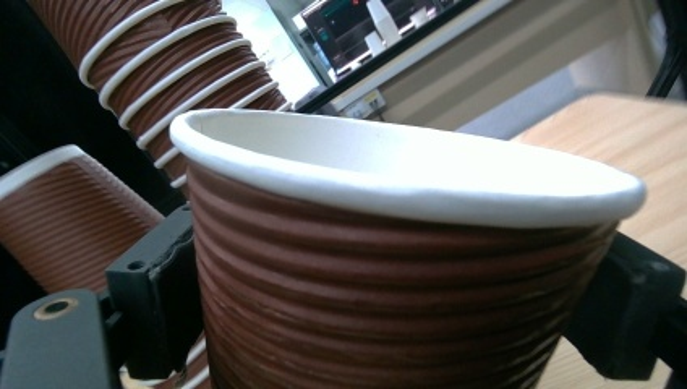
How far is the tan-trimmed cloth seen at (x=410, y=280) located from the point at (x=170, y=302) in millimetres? I can't see the tan-trimmed cloth here.
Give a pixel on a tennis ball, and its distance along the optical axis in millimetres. I can't find the tennis ball in this picture.
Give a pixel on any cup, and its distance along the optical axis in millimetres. (x=389, y=268), 46 mm
